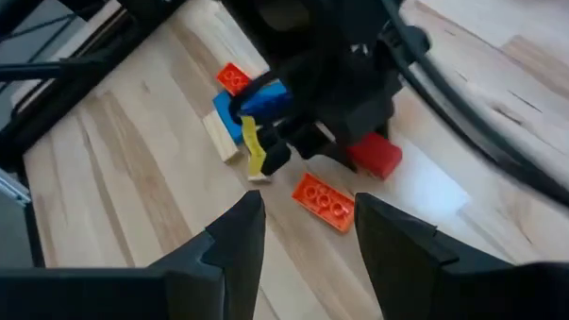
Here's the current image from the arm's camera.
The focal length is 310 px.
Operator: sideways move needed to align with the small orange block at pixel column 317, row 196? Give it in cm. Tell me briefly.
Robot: For the small orange block at pixel column 317, row 196: 2.3 cm to the right.
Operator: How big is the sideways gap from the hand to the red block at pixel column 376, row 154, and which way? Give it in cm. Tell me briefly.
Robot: Should be 7.9 cm to the right.
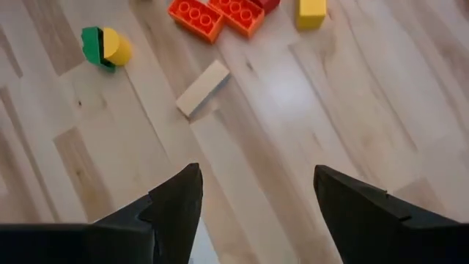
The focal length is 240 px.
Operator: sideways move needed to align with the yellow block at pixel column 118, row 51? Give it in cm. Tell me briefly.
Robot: For the yellow block at pixel column 118, row 51: 16.0 cm to the left.
